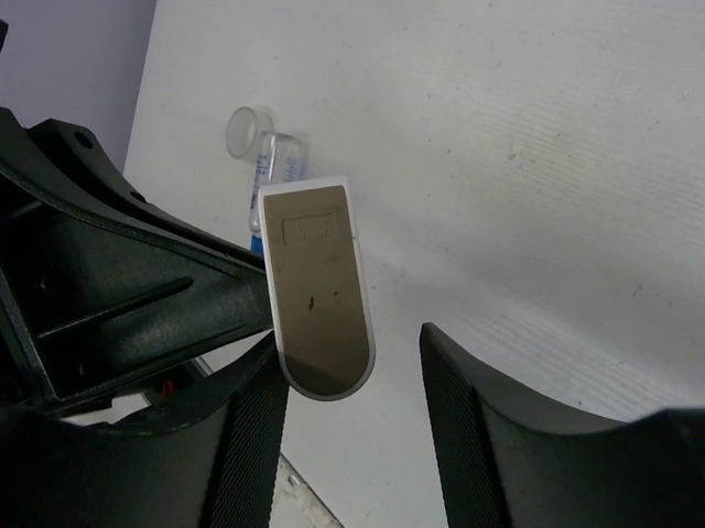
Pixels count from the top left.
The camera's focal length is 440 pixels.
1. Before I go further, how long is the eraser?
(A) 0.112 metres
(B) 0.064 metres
B
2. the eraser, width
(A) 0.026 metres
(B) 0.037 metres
A
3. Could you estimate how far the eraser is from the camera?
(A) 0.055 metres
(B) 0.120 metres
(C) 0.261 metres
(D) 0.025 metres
B
